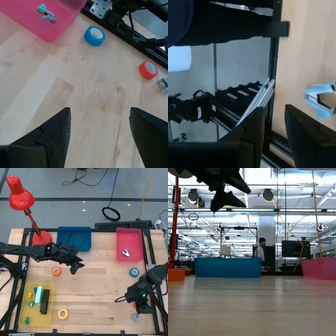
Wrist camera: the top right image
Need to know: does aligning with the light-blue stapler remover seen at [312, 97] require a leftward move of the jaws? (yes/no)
no
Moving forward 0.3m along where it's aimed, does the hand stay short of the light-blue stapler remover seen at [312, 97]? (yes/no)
no
